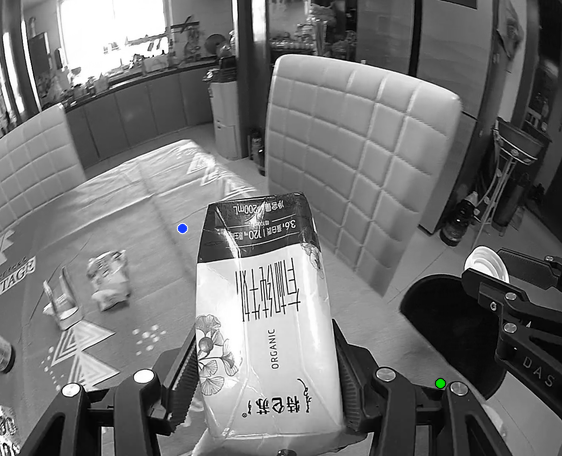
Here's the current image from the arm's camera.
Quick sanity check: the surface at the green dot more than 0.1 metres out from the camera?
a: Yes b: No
a
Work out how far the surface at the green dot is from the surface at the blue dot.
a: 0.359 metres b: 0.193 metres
a
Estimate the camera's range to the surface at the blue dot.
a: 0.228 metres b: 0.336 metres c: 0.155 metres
b
